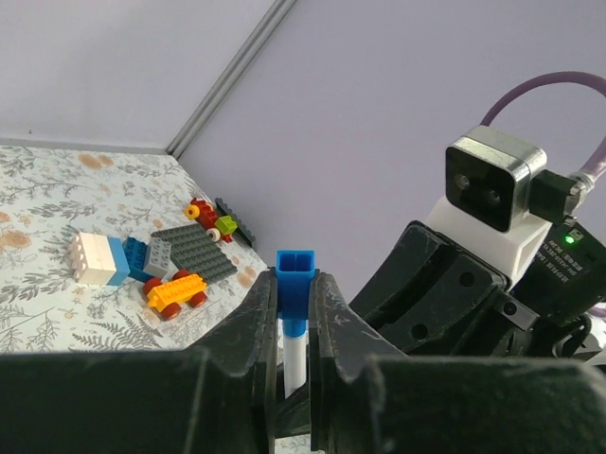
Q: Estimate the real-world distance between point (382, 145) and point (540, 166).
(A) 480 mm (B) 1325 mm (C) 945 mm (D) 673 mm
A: (D)
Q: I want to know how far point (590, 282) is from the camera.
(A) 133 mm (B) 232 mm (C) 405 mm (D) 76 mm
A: (B)
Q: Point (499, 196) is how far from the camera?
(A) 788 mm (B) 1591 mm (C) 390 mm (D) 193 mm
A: (D)
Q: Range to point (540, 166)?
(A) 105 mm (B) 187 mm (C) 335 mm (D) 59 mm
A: (B)
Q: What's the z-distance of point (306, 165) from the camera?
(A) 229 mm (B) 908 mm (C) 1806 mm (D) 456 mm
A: (B)
